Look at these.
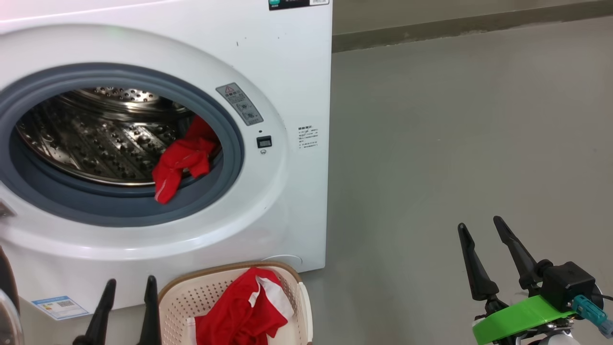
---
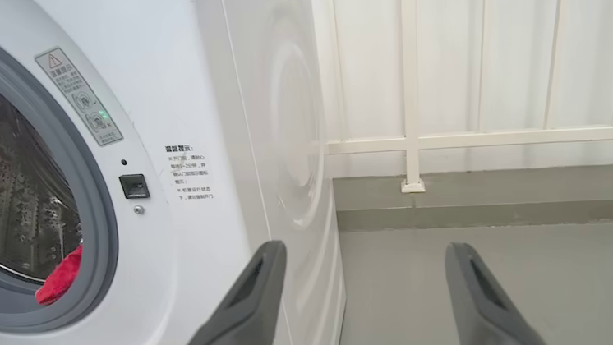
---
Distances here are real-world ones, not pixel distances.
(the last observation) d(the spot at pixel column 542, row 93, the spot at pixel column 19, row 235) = 1208 millimeters
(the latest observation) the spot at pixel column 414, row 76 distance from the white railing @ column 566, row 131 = 448 millimeters
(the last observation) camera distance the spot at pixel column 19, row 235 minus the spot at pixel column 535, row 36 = -350 millimeters
